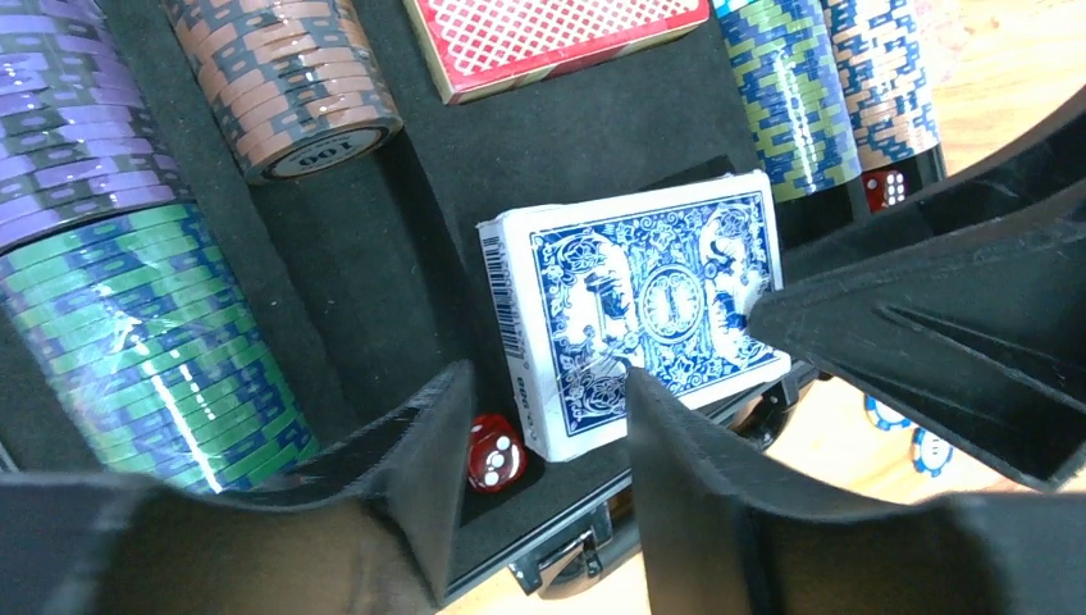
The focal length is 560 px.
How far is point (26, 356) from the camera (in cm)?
11.2
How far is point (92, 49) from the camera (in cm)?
10.8
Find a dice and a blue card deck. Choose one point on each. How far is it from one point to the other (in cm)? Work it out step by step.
Dice: at (496, 447), depth ≈ 16.2 cm
Blue card deck: at (632, 276), depth ≈ 15.2 cm
Difference in the image plane ≈ 6.3 cm
Depth difference = 16.2 - 15.2 = 1.0 cm
Total distance = √(difference in the image plane² + depth difference²) = √(6.3² + 1.0²) = 6.4 cm
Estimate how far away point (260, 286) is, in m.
0.13
